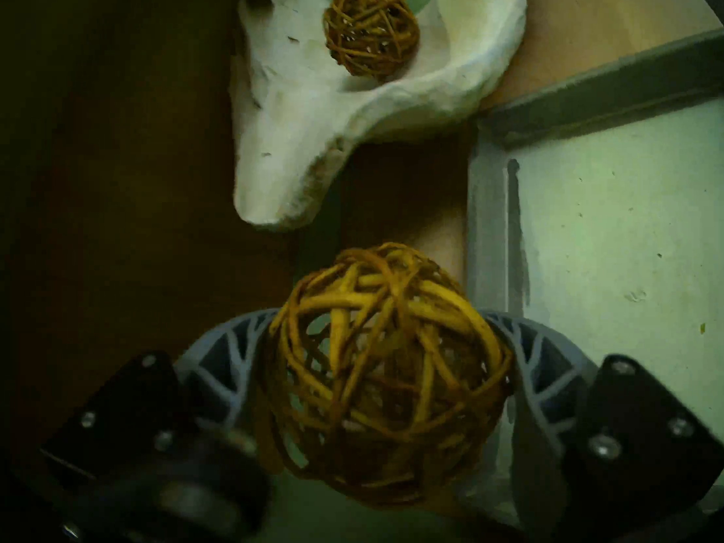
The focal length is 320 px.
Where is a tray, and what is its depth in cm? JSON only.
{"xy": [636, 208], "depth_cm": 18.7}
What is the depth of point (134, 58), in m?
0.306
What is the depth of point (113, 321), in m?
0.252
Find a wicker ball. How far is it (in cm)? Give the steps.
Location: (371, 30)
Endpoints: (332, 56), (404, 0)
Size in the image = √((404 − 332)² + (56 − 0)²) = 91 px
Actual size ≈ 7.2 cm
Depth = focal length × actual size ÷ size in the image = 320 × 7.2 ÷ 91 = 25.3 cm
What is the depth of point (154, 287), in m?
0.286
